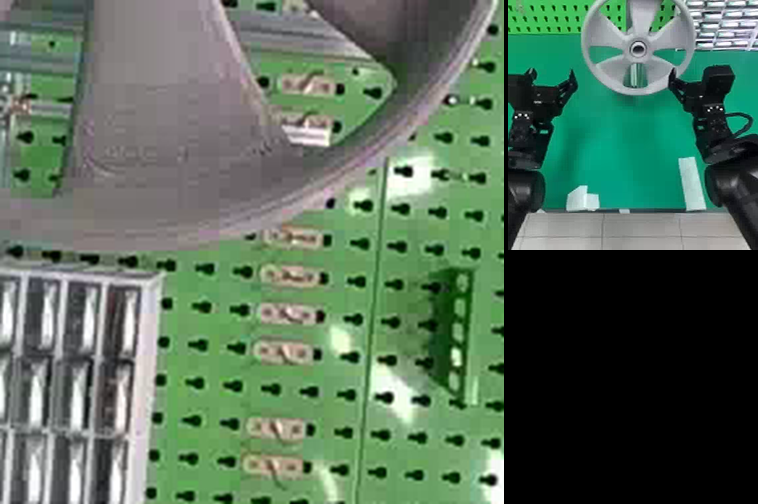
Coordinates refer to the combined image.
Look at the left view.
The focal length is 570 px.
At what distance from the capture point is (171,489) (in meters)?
0.74

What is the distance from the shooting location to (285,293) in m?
0.74

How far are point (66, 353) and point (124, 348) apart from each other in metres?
0.06

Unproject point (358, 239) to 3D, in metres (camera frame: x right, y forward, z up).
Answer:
(0.140, 0.746, 0.018)

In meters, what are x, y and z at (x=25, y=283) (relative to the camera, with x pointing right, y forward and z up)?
(-0.236, 0.578, -0.032)

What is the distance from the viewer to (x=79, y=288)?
587 mm

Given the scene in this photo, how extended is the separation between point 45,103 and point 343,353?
0.50 m

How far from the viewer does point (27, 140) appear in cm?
72.3

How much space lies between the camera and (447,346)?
0.73m

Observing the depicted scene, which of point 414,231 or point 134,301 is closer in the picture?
point 134,301

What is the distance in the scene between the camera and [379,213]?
74.7cm

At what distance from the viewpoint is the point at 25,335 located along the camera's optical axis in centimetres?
57.8

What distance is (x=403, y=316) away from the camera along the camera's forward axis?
2.477ft

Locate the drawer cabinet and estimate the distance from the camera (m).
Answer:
(48, 424), 0.576 m

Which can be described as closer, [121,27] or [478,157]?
[121,27]

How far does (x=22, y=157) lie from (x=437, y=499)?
27.94 inches

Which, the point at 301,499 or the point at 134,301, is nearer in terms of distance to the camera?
the point at 134,301

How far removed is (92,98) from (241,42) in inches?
5.99
